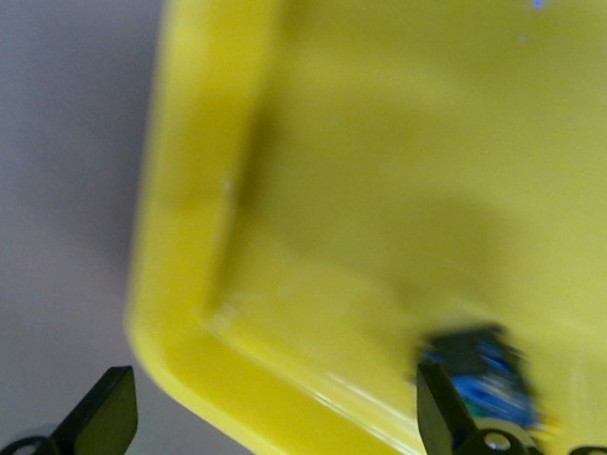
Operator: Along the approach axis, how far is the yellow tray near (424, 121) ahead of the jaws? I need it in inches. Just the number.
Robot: 0.4
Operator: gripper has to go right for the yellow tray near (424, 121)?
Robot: Yes
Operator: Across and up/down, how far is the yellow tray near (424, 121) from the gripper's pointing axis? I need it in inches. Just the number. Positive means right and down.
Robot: [2.0, -3.4]
